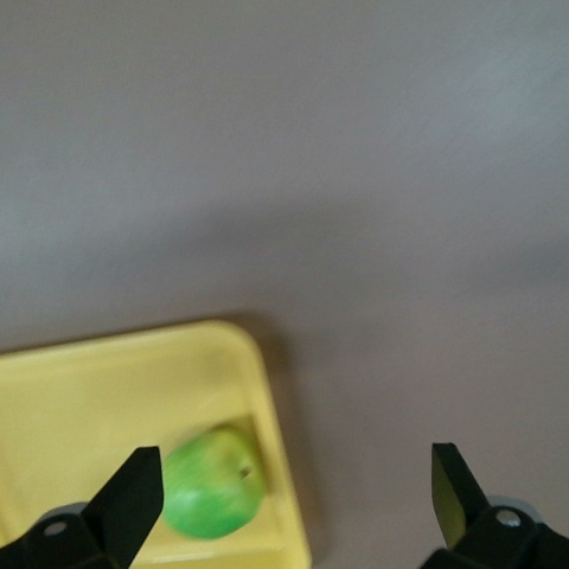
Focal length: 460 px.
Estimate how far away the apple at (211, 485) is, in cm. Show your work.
Physical size ≈ 7.9 cm
Opposite edges: (190, 438), (232, 533)
Apparent size = √((232 − 190)² + (533 − 438)²) = 104 px
Depth = focal length × physical size ÷ apparent size = 460 × 7.9 ÷ 104 = 34.9 cm
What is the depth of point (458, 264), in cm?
35.2
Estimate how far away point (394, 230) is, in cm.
34.9
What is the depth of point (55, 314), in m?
0.388
